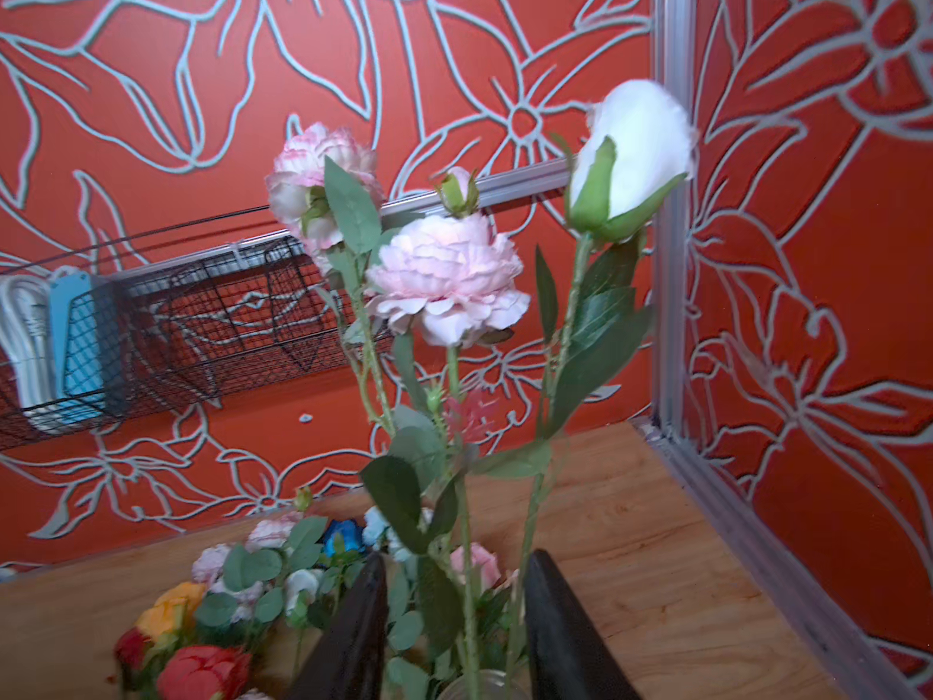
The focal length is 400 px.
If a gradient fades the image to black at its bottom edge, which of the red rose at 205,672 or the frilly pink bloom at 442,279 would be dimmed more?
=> The red rose
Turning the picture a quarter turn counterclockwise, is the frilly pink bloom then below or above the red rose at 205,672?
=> Above
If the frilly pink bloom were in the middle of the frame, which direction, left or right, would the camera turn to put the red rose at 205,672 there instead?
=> Left
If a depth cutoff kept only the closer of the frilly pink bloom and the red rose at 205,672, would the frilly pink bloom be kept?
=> Yes
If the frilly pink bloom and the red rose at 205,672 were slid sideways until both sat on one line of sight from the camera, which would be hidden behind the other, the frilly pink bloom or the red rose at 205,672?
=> The red rose
